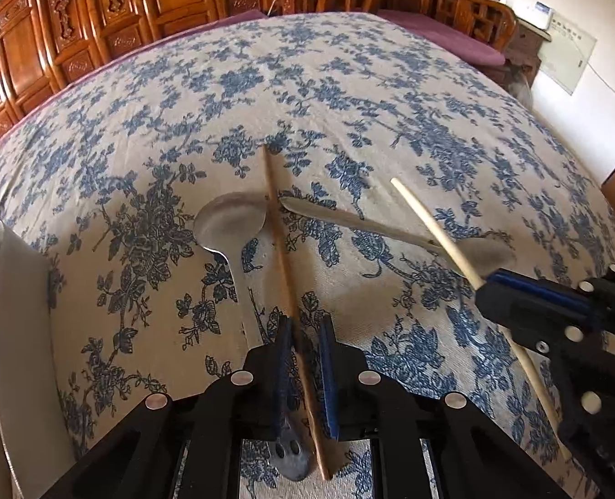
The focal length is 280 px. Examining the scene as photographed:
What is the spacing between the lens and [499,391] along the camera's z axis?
0.360 ft

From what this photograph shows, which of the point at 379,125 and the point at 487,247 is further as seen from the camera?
the point at 379,125

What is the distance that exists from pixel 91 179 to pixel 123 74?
0.268 metres

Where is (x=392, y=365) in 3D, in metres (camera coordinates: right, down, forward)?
(0.041, 0.055, 0.121)

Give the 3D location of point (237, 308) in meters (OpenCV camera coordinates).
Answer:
(-0.035, 0.029, 0.136)

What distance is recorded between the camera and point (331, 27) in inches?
14.33

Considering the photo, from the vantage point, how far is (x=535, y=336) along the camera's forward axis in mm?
73

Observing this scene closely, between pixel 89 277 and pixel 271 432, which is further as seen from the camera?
pixel 89 277

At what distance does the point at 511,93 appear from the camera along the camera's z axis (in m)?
1.033

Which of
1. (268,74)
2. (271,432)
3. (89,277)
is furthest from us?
(268,74)

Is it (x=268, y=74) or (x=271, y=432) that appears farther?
(x=268, y=74)

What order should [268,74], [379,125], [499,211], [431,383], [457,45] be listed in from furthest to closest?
1. [457,45]
2. [268,74]
3. [379,125]
4. [499,211]
5. [431,383]

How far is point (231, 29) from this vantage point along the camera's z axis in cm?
37.2

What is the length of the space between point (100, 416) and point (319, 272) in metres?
0.151

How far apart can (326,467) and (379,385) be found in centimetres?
6.2

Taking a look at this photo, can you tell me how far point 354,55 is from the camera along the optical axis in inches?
11.47

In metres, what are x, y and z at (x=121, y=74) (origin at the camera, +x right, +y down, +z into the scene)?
(-0.302, -0.288, 0.312)

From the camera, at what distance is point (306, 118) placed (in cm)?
21.3

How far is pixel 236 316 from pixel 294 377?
42 millimetres

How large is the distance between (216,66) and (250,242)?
270 millimetres

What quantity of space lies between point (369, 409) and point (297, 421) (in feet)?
0.183

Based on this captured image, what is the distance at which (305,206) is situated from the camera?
16.5cm

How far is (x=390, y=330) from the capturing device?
5.12 inches
